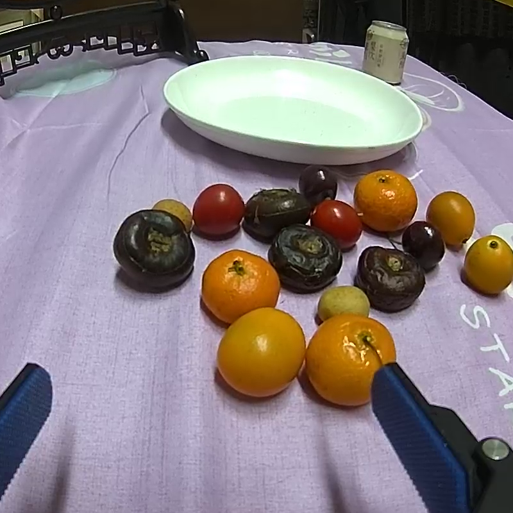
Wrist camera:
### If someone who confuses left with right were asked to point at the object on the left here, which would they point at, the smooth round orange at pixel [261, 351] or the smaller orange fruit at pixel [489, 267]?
the smaller orange fruit

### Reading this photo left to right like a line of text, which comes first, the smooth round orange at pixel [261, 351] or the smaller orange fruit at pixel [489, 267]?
the smooth round orange

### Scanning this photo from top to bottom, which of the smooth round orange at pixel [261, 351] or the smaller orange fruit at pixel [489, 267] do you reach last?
the smooth round orange

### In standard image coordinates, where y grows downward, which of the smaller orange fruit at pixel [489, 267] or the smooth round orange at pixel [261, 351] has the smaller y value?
the smaller orange fruit

